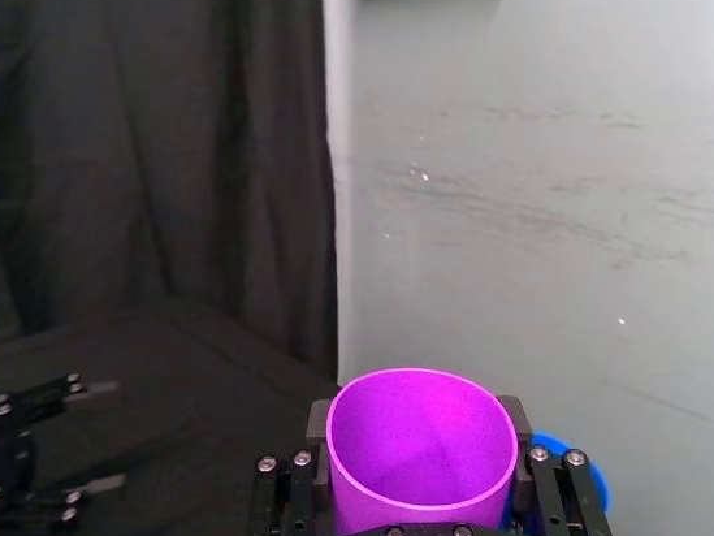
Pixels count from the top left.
What is the distance between the camera and the point at [503, 297]? Report lengths in centimetres. Roughly 74.9 cm.
Point to the purple cup, then give the depth in centimetres. [420, 448], 16.8 cm
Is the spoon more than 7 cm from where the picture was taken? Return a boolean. Spoon not visible.
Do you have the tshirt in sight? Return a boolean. False
Which lies at the greater depth: the point at [362, 73] or the point at [588, 238]? The point at [362, 73].
